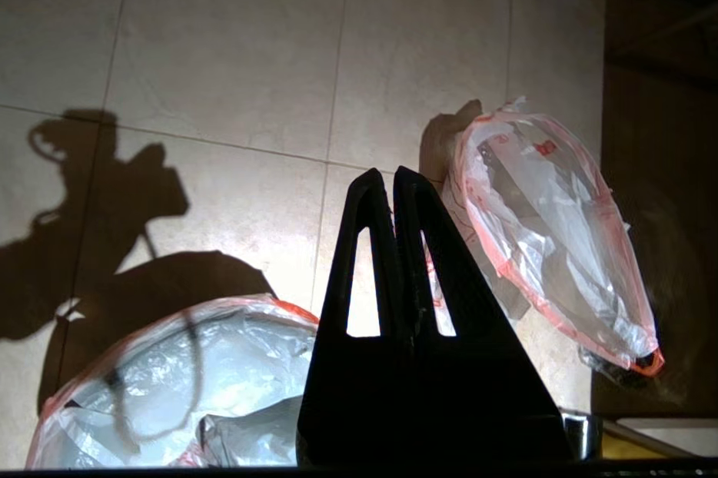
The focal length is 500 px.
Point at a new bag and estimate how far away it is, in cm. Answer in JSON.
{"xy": [160, 386], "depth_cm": 40.2}
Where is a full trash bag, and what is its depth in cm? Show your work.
Pixel: (552, 232)
Opposite edges: (484, 114), (617, 365)
Size in pixels = sqrt((617 - 484)**2 + (365 - 114)**2) = 284 px
Real size ~ 34.9 cm
Depth = focal length * real size / size in pixels = 500 * 34.9 / 284 = 61.4 cm
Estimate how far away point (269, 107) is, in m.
0.73
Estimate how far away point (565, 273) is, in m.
0.60
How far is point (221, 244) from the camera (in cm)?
68.4
